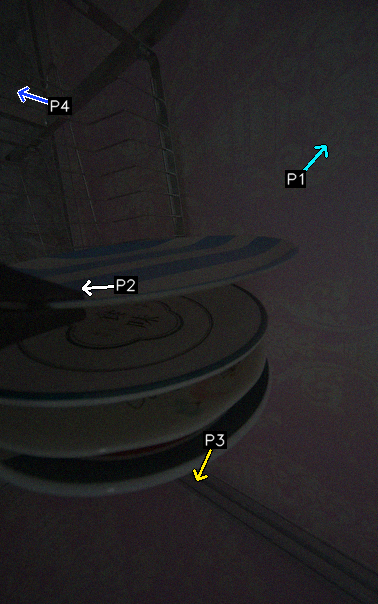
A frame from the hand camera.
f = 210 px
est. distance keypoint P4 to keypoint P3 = 81.5 cm
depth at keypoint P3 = 42.8 cm
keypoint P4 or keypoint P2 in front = keypoint P2
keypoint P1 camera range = 23.5 cm
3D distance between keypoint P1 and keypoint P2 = 28.4 cm
